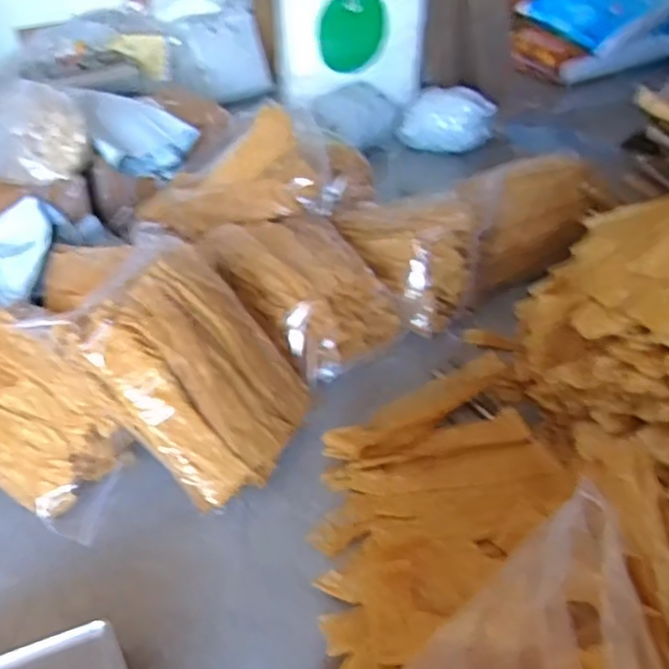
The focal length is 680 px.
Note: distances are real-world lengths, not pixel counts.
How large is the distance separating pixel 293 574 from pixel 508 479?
1.263 feet

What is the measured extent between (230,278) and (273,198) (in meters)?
0.225

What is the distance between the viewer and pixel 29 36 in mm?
2381

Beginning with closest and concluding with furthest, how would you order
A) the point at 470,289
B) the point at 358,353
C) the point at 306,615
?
the point at 306,615 → the point at 358,353 → the point at 470,289

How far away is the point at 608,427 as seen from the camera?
1132 mm

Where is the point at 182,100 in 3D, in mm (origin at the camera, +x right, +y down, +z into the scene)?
(-454, -641, 2049)

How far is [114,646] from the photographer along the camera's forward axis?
788 millimetres

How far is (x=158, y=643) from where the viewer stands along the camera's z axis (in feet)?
2.965

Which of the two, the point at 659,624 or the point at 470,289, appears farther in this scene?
the point at 470,289

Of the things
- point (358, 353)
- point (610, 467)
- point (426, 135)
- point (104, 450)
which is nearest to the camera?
point (610, 467)

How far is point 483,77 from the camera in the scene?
268.4 centimetres

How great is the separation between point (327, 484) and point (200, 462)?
24.9cm

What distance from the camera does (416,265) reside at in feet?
4.992

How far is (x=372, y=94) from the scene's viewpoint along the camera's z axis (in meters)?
2.389

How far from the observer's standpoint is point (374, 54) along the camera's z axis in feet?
7.839

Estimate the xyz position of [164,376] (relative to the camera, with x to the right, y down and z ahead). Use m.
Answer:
(-0.269, 0.068, 1.037)

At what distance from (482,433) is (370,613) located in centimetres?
48.1

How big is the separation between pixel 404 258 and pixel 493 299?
378 mm

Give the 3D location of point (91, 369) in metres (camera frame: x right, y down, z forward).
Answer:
(-0.388, 0.056, 1.035)

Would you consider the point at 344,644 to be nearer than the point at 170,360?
Yes

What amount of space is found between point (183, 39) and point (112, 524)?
1.989 meters

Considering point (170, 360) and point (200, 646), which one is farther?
point (170, 360)

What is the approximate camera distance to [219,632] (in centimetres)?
92.4
